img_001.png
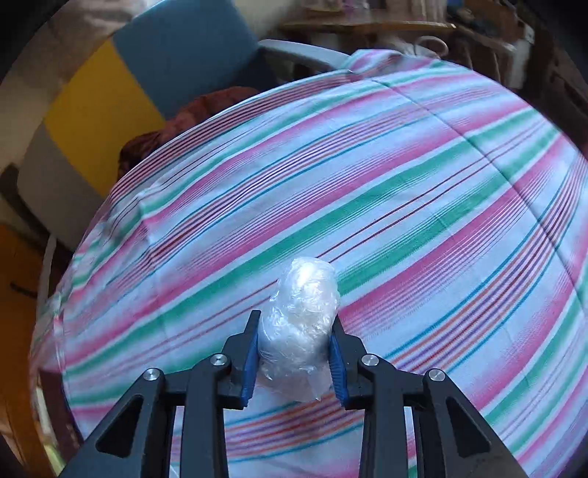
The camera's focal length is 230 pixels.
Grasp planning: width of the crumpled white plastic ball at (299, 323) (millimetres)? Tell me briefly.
Close to 33 mm.
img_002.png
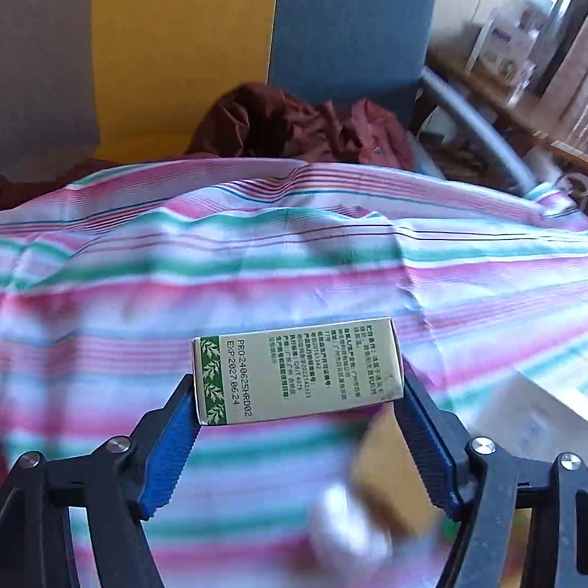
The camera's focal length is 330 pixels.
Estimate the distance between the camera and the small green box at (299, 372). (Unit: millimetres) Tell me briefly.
96 mm or so.
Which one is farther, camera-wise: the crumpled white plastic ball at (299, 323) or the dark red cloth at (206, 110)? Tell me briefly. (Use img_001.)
The more distant is the dark red cloth.
